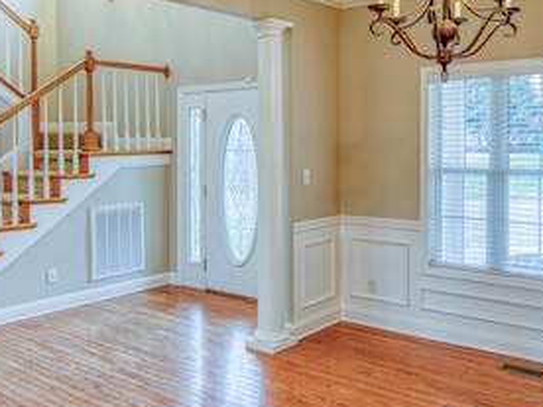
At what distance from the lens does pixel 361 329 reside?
16.1 feet

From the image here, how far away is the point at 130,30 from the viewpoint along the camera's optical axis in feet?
22.4

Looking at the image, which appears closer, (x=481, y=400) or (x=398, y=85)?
(x=481, y=400)

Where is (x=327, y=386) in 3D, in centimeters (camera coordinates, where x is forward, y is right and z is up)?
(380, 35, -111)

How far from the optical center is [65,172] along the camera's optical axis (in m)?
6.03

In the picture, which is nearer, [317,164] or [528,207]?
[528,207]

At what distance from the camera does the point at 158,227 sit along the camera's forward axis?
649cm

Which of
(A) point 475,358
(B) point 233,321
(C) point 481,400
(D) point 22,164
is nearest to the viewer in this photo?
(C) point 481,400

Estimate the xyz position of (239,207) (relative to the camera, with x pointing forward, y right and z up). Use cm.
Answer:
(593, -30, -3)

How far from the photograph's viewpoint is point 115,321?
208 inches

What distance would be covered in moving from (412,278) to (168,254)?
2893 mm

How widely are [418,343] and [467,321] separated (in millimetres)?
400

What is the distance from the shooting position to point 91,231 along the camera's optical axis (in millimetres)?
5857

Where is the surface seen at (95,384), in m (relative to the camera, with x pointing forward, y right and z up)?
(3.96, -1.07, -1.11)

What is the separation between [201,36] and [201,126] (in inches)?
35.6

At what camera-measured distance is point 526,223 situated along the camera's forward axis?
13.3 feet

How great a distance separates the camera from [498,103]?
13.5ft

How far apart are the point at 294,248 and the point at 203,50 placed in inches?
98.7

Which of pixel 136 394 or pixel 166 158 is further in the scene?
pixel 166 158

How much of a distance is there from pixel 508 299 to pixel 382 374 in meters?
1.05

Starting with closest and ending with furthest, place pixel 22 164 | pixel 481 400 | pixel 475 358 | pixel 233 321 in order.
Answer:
pixel 481 400 < pixel 475 358 < pixel 233 321 < pixel 22 164

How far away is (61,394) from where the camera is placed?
383cm

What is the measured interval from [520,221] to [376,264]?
1.22 m
